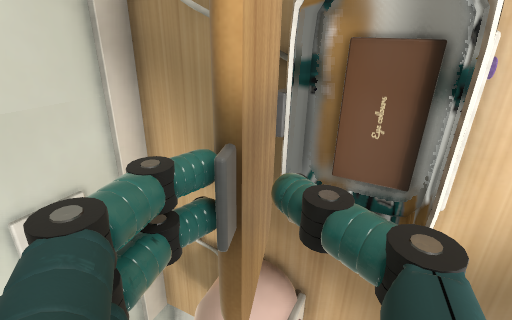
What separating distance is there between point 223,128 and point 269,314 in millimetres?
307

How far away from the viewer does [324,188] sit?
4.36 inches

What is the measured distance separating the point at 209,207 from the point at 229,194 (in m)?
0.012

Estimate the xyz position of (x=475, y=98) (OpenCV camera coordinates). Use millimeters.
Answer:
(143, -40, 191)

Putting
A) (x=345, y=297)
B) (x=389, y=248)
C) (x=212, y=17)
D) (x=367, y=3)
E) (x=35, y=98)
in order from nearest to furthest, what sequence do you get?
(x=389, y=248) → (x=212, y=17) → (x=367, y=3) → (x=35, y=98) → (x=345, y=297)

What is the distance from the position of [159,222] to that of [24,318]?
6.4 centimetres

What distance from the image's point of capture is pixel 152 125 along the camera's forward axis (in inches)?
17.12

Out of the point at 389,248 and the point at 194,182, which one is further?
the point at 194,182

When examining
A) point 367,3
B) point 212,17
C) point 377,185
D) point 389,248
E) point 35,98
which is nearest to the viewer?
point 389,248

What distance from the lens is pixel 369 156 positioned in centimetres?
26.9

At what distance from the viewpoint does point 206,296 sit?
0.377 metres

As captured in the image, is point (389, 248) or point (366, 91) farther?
point (366, 91)

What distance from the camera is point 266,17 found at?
152 mm

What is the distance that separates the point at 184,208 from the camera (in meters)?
0.120

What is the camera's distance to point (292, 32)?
22.3 cm

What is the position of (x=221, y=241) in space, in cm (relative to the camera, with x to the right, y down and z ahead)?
(-1.4, 3.4, 12.2)

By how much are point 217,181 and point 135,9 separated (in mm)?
361

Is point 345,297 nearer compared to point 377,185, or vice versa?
point 377,185

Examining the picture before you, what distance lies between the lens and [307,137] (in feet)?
1.003

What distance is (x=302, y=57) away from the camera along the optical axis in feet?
0.829

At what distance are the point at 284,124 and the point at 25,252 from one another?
0.689 feet

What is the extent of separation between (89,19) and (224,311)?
0.362 metres

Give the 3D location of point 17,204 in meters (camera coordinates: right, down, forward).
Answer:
(-0.260, 0.049, 0.320)
